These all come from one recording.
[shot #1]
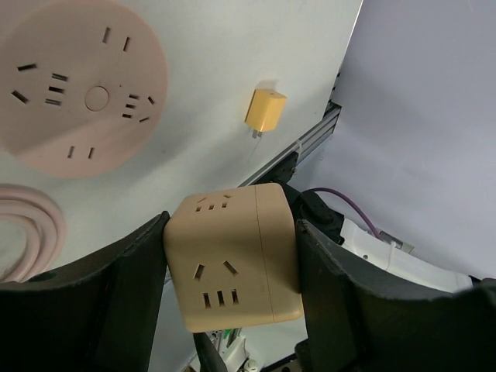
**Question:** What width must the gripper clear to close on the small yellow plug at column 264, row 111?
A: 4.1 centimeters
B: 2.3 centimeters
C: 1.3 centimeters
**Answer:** A: 4.1 centimeters

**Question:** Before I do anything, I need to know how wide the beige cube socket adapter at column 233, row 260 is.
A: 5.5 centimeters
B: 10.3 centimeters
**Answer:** A: 5.5 centimeters

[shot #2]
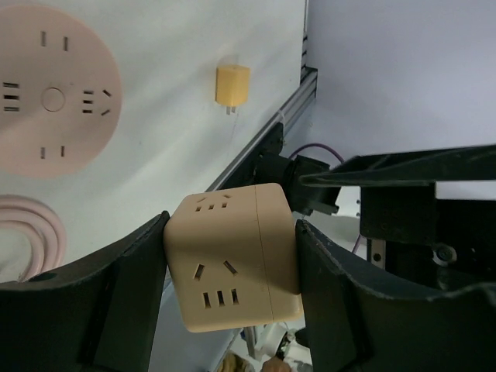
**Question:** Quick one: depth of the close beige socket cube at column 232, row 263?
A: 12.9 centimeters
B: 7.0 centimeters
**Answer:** A: 12.9 centimeters

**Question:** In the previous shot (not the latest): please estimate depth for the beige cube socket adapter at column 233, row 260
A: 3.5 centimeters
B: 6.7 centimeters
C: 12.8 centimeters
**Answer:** C: 12.8 centimeters

